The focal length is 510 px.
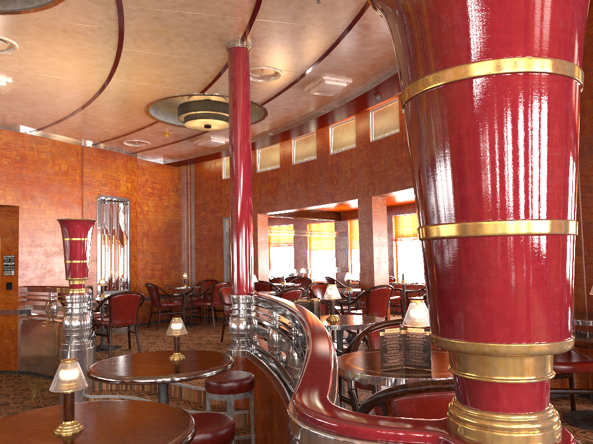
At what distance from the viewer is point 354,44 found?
492 centimetres

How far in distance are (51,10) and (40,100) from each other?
253 cm

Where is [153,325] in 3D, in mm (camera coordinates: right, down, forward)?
(-2658, 1803, 9561)

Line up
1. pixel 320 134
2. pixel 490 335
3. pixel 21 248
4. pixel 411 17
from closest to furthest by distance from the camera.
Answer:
pixel 490 335 → pixel 411 17 → pixel 21 248 → pixel 320 134

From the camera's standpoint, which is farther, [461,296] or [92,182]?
[92,182]

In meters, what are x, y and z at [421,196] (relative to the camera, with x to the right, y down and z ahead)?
(0.20, -0.05, 0.83)

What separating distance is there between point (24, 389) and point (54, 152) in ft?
12.0

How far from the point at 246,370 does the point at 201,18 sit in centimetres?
304

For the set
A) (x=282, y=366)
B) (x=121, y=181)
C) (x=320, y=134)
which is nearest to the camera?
(x=282, y=366)

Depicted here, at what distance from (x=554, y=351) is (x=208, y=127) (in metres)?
6.70

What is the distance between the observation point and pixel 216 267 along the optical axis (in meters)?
10.4

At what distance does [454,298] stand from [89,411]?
1.79 meters

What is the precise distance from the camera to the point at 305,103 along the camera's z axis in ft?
22.1

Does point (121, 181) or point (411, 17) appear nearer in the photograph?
point (411, 17)

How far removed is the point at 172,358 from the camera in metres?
3.16

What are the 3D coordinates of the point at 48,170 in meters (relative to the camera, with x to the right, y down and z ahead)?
(-3.88, -0.91, 8.03)

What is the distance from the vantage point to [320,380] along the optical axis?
119 centimetres

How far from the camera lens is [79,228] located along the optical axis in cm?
518

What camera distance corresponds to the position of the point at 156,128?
307 inches

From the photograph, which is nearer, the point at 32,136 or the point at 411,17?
the point at 411,17

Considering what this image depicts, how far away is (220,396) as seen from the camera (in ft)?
11.3

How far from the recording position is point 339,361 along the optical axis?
217 cm

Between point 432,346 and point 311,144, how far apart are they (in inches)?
252
